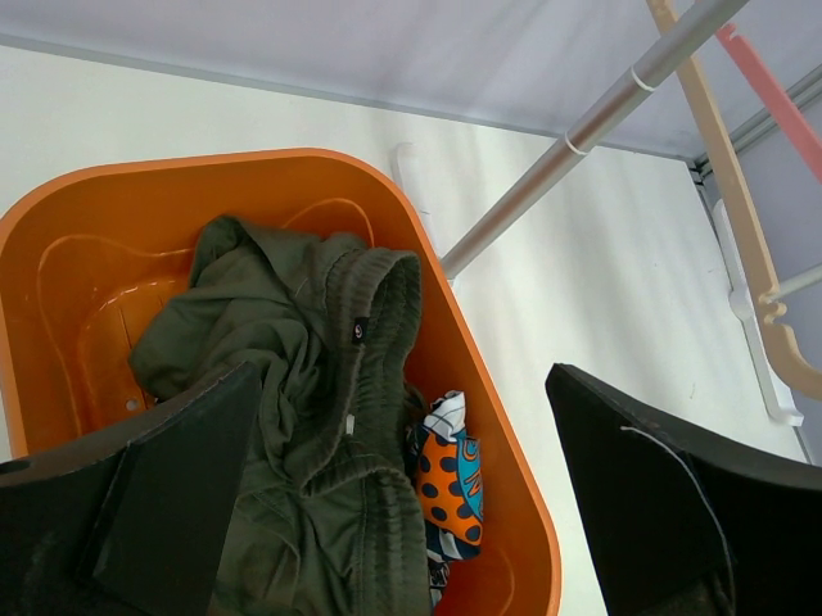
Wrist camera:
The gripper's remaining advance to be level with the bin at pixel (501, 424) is 9 cm.
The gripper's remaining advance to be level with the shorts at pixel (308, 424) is 8 cm.
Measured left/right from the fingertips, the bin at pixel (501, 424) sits 6 cm right.
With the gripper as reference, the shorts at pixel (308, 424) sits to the left.
